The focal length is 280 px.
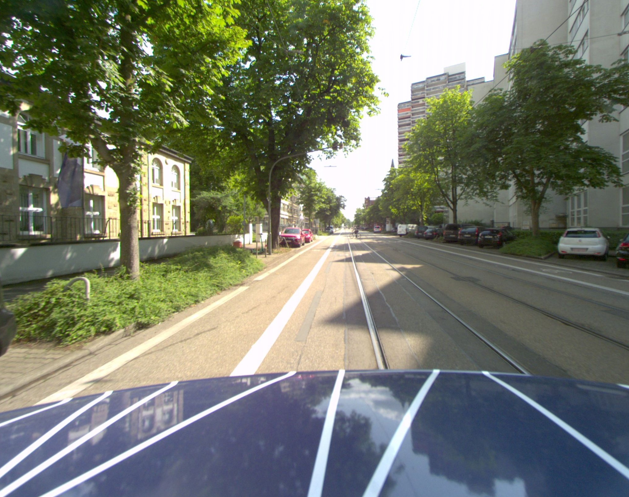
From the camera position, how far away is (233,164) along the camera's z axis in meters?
19.9

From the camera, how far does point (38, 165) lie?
14540 mm

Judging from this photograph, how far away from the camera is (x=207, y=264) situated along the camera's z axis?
9006 millimetres

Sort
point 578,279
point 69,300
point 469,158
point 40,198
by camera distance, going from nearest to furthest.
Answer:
point 69,300, point 578,279, point 40,198, point 469,158

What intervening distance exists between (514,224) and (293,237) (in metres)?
27.6

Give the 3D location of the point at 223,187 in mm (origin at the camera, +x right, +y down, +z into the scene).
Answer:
(-11893, -8286, 38433)

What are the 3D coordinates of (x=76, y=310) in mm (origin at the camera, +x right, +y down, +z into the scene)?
(-3824, 985, 5073)

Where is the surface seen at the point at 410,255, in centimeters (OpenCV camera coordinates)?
(539, 38, 1505)

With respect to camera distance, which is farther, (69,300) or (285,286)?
(285,286)

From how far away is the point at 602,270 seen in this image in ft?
30.1

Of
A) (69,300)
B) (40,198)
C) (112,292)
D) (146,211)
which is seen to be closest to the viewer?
(69,300)

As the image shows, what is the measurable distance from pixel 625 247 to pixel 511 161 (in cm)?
628

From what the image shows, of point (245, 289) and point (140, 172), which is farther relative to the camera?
point (245, 289)

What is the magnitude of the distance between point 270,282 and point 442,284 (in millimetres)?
5344

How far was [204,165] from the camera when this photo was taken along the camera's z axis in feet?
58.5

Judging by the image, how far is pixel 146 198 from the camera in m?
21.5

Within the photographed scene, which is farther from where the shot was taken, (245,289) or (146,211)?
(146,211)

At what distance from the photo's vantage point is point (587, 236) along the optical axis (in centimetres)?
1117

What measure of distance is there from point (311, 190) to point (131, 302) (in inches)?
1264

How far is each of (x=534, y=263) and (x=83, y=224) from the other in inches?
915

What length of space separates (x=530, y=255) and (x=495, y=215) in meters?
36.3

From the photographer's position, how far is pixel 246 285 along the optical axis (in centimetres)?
919

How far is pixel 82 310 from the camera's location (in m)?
5.08
